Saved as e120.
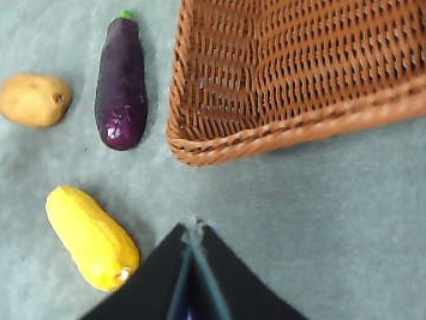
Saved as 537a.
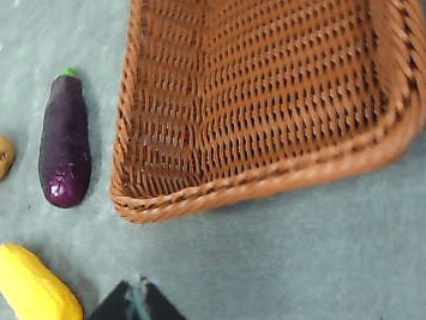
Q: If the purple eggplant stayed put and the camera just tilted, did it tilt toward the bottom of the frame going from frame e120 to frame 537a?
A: No.
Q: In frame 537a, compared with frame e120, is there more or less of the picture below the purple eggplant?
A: Less.
